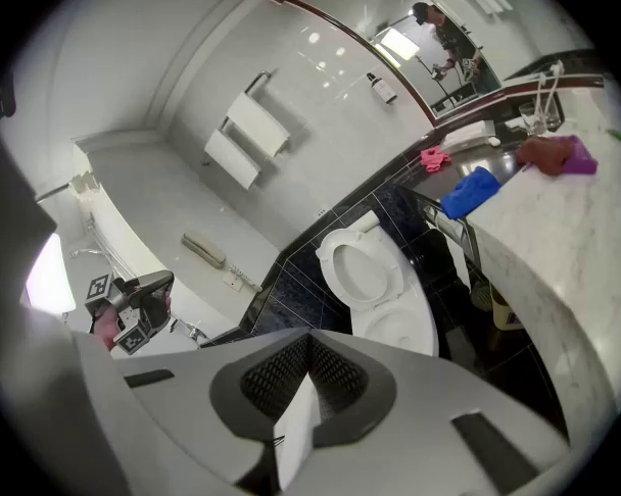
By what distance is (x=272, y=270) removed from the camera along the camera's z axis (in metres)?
0.906

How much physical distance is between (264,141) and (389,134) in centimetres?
60.1

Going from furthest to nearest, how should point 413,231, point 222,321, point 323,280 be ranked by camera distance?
point 323,280 > point 413,231 > point 222,321

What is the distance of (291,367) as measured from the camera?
3.13 inches

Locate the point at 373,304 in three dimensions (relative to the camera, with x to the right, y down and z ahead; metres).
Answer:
(0.338, 0.304, 0.765)

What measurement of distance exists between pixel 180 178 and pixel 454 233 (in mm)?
1329

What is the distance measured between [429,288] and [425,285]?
0.147 feet

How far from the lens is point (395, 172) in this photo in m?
0.686

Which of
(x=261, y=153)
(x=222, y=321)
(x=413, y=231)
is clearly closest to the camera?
(x=222, y=321)

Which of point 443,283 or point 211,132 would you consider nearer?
point 211,132

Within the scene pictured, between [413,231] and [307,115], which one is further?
[413,231]

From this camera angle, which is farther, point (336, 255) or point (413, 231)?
point (413, 231)

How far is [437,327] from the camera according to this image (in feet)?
2.412

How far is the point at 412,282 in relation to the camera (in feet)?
2.318

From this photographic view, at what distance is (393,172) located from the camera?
27.06 inches

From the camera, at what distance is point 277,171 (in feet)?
2.571

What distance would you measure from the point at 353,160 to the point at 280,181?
0.405 m

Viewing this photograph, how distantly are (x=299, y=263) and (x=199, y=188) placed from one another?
834 mm

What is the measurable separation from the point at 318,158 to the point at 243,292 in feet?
2.487

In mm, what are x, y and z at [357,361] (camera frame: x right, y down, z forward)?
(23, 54, 61)

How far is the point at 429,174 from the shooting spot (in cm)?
50.1

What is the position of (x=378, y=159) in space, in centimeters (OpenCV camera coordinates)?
(33.7, -44.2, 67.3)

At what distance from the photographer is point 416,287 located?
26.33 inches
